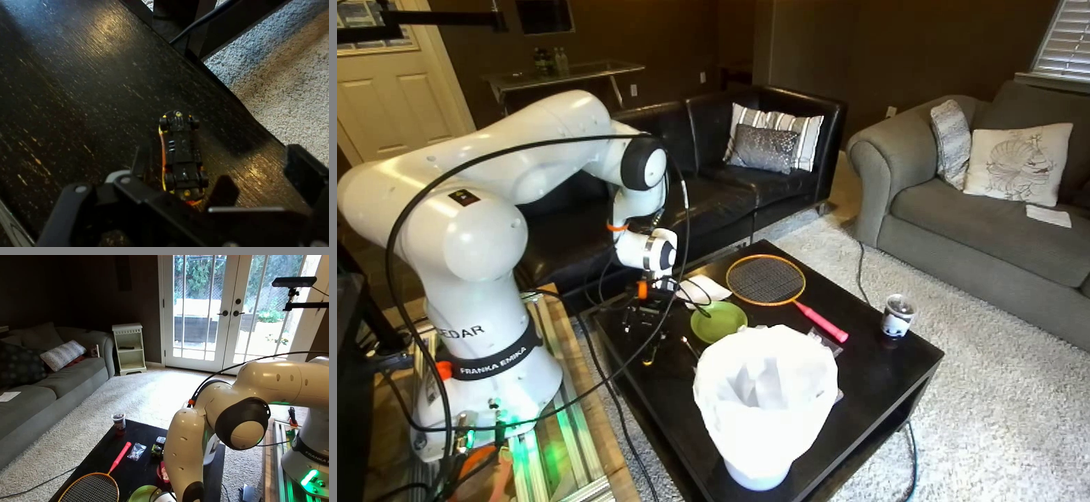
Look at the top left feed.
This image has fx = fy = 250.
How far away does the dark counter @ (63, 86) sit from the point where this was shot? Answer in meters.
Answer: Roughly 0.21 m from the viewpoint.
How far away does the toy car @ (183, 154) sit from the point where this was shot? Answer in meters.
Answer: Roughly 0.18 m from the viewpoint.
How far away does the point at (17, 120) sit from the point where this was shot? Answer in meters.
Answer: Roughly 0.20 m from the viewpoint.
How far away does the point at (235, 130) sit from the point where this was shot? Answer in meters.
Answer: Roughly 0.21 m from the viewpoint.
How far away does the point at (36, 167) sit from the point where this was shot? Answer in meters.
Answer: Roughly 0.19 m from the viewpoint.
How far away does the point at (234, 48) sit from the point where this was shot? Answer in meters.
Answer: Roughly 0.76 m from the viewpoint.
